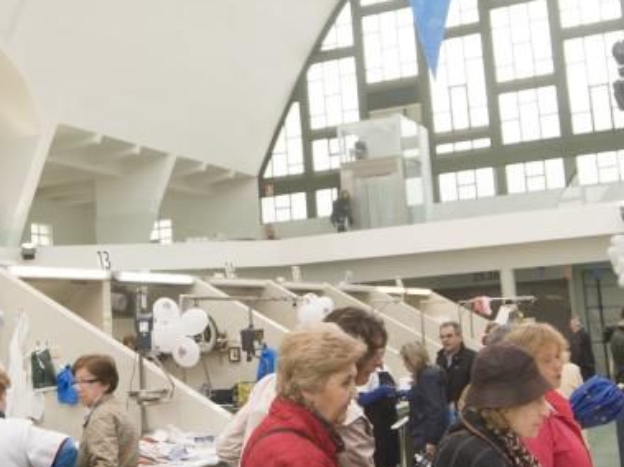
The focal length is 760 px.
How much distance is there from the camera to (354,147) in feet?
55.4

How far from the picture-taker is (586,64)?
57.5 feet

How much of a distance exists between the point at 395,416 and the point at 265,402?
392cm

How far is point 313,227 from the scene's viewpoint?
16345 millimetres

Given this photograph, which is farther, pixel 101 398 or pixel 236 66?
pixel 236 66

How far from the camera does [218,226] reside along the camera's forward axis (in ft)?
65.0

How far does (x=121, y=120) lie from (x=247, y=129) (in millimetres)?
4415

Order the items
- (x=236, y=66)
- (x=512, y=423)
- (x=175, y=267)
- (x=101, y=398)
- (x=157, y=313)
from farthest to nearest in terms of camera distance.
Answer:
1. (x=236, y=66)
2. (x=175, y=267)
3. (x=157, y=313)
4. (x=101, y=398)
5. (x=512, y=423)

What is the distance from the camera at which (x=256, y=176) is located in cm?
1991

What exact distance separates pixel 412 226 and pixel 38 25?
726 cm

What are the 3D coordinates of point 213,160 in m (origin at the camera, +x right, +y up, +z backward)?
(-2.18, 1.60, -18.15)

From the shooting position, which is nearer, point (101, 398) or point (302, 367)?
point (302, 367)

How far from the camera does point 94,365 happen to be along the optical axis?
3423mm

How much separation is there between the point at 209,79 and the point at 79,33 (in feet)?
12.8

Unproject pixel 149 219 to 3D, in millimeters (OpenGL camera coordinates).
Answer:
(-2998, 191, -14845)

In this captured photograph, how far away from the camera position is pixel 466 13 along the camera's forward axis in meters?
19.3

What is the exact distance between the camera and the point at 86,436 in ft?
11.0

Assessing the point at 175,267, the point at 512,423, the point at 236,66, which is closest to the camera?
the point at 512,423

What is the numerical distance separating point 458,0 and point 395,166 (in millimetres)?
5613

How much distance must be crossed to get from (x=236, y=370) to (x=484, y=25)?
14.5 meters

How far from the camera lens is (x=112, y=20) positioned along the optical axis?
14.0 metres

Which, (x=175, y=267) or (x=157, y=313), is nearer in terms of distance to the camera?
(x=157, y=313)

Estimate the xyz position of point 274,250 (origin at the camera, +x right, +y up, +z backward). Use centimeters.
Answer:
(-74, -42, -1628)
